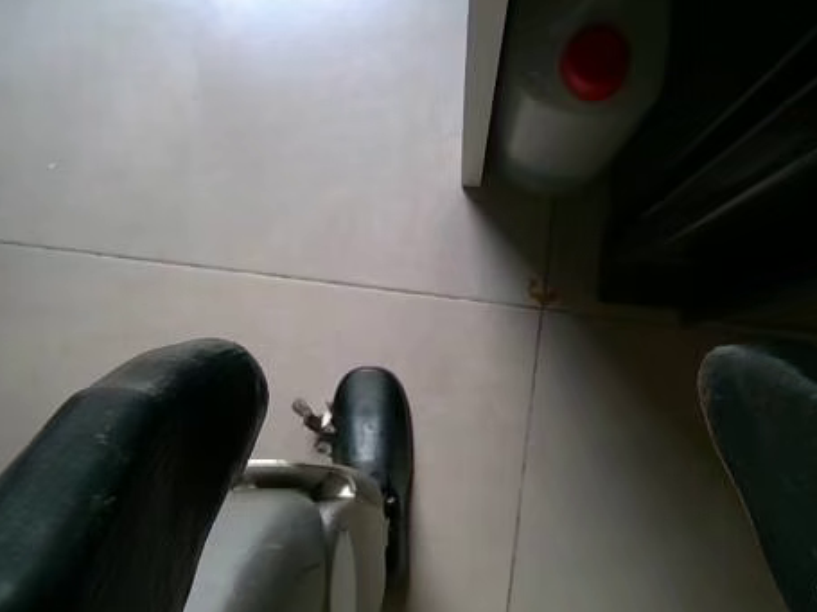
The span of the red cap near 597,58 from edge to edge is 1.7 inches.
